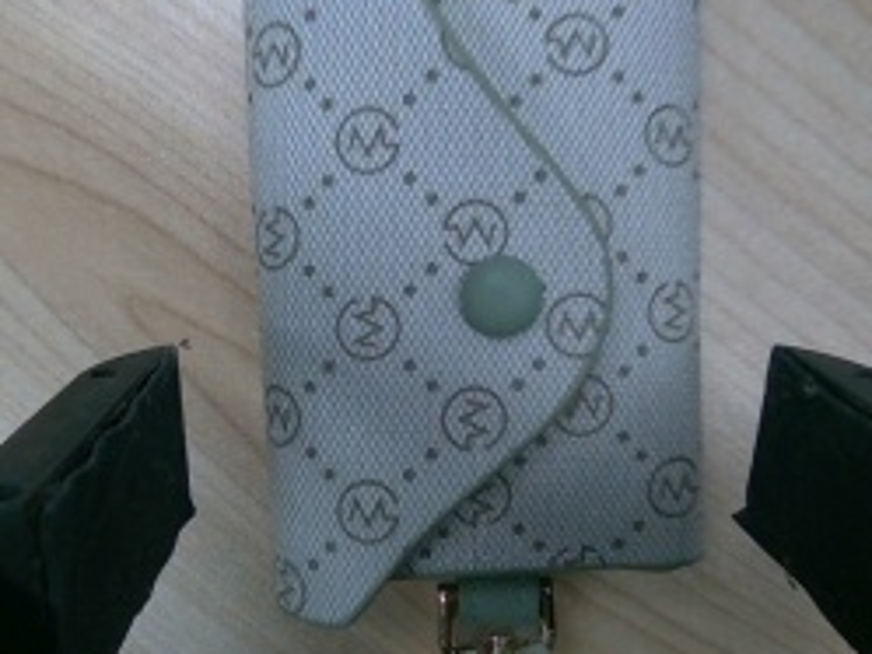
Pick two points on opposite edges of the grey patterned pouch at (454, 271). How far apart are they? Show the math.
Physical size ≈ 6.0 cm
Edges: (262, 273), (693, 269)
Size in the image = √((693 − 262)² + (273 − 269)²) = 431 px
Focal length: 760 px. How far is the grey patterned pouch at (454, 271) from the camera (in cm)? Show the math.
Distance = focal length × physical size ÷ size in the image = 760 × 6.0 ÷ 431 = 10.6 cm
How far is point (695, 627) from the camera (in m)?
0.127
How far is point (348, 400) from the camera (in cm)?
10.2
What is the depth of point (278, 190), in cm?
10.2
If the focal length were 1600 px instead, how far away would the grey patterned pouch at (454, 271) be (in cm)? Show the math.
Distance = focal length × physical size ÷ size in the image = 1600 × 6.0 ÷ 431 = 22.3 cm
